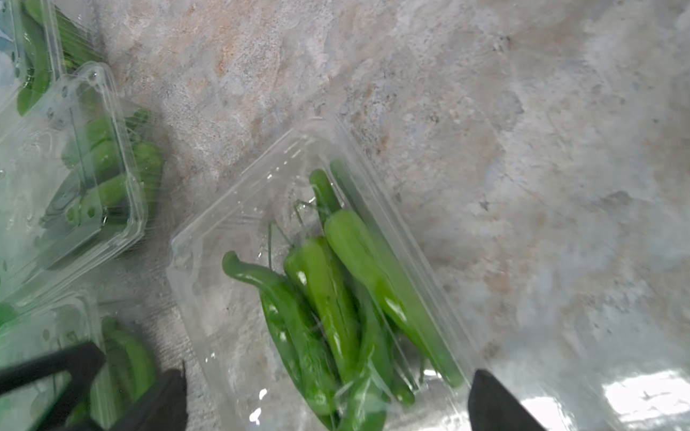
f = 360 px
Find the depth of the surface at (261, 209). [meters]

0.264

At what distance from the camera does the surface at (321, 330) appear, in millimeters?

215

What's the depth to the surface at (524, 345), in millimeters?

198

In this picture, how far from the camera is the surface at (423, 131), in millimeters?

216

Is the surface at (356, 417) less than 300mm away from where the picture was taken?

yes

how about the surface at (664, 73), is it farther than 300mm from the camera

no

